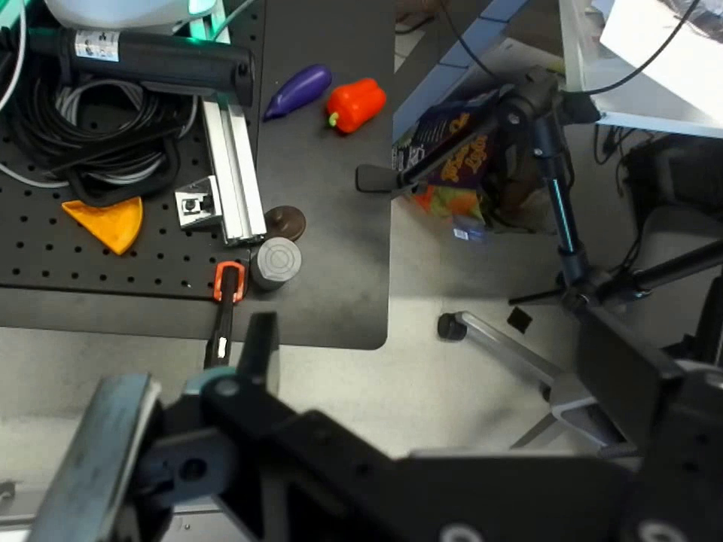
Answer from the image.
Question: How far is the tripod near (557, 204) from me, looking through this camera? [metres]
Answer: 0.478 meters

Question: Are the camera and the spot at (312, 53) separated by more than 0.33 meters?
Answer: yep

Question: Depth comparison between the spot at (626, 147) and the spot at (5, 137): which is farther?
Answer: the spot at (626, 147)

Question: The tripod near (557, 204) and the spot at (5, 137): distance? [metres]
Answer: 0.503 meters

Question: How much is the distance from the spot at (633, 369) to the spot at (626, 147)? [metres]
Answer: 1.677 meters

